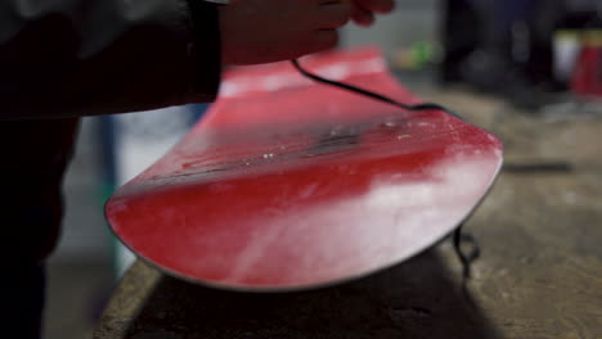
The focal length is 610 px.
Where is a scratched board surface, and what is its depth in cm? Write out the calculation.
Location: (302, 180)
Opposite edges: (109, 218), (499, 145)
Size in pixels = √((499 − 109)² + (218 − 145)²) = 397 px
Real size ≈ 29.0 cm
Depth = focal length × real size ÷ size in pixels = 610 × 29.0 ÷ 397 = 44.6 cm
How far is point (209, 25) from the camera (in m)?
0.452
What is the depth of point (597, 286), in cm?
54.9
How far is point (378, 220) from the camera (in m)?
0.408
